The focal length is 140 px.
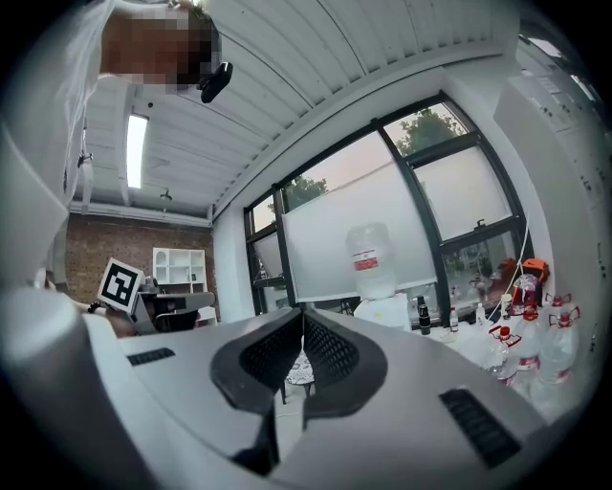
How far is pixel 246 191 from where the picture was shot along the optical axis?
2.356 m

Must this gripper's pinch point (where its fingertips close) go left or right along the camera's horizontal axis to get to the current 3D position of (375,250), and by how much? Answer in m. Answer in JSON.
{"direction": "right", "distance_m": 0.393}

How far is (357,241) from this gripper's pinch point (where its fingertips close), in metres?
0.786

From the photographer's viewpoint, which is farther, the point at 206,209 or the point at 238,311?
the point at 206,209

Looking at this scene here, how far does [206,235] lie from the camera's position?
9.808 feet

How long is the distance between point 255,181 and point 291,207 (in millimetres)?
737

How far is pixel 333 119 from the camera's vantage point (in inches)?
52.36

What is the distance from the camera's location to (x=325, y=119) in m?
1.350

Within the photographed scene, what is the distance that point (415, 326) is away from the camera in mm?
999

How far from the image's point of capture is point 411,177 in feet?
3.551

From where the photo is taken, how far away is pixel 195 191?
230.6 centimetres

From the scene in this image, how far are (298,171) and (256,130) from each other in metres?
0.809

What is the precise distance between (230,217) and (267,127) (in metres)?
1.721

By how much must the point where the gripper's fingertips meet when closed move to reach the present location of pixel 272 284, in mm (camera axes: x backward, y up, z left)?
(-2042, -626, 522)

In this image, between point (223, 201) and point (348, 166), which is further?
point (223, 201)

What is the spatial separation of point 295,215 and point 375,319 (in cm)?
163.6

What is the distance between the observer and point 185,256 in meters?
2.367

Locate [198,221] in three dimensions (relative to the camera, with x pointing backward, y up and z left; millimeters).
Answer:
(-2622, 405, 2271)

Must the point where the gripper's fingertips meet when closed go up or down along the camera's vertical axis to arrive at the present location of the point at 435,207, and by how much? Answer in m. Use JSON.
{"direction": "up", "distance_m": 0.345}

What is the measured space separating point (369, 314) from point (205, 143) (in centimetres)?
251.3

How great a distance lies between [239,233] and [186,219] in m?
1.191

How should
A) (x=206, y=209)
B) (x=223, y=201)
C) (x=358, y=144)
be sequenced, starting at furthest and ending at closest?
(x=206, y=209) > (x=223, y=201) > (x=358, y=144)

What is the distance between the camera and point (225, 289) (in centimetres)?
258.1

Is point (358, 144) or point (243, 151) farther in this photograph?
point (243, 151)

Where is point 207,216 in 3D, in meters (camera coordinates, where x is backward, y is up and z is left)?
(-2.973, 0.562, 2.320)

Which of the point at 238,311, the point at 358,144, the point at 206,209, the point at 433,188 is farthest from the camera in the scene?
the point at 206,209

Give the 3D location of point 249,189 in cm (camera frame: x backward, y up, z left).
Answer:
(-232.0, 87.6, 98.4)
